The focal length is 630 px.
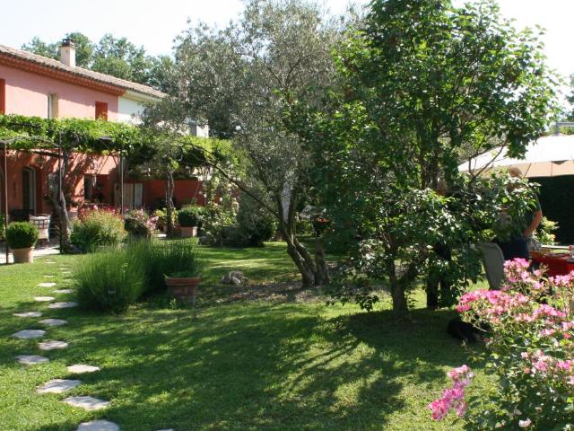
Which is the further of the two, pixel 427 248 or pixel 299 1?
pixel 299 1

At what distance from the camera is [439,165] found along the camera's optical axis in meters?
7.34

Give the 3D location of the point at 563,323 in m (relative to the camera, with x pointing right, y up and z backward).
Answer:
(1.43, -0.56, -3.19)

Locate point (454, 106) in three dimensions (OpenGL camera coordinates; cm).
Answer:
(184, 120, -690)

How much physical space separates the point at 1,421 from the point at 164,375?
1472mm

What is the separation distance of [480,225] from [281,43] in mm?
4030

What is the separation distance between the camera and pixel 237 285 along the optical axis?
35.8 feet

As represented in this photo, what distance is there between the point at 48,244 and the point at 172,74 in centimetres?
974

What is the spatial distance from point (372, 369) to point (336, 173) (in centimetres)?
220

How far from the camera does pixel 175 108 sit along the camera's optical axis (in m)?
9.68

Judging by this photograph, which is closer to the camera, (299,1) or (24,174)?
(299,1)

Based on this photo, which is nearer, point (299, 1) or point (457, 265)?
point (457, 265)

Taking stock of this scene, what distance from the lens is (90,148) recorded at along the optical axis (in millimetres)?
18499

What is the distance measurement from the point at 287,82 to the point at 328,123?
2325 millimetres

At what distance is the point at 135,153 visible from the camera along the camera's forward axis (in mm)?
19491

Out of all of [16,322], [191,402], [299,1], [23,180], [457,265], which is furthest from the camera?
[23,180]

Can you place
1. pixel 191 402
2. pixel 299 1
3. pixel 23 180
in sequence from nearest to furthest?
pixel 191 402 → pixel 299 1 → pixel 23 180

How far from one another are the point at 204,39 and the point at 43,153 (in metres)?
10.2

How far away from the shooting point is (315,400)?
5.05 metres

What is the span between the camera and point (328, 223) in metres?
7.78

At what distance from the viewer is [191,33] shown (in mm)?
9702

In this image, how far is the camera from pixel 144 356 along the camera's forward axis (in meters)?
6.45

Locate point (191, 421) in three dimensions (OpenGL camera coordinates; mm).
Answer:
(-686, -1487, -4598)
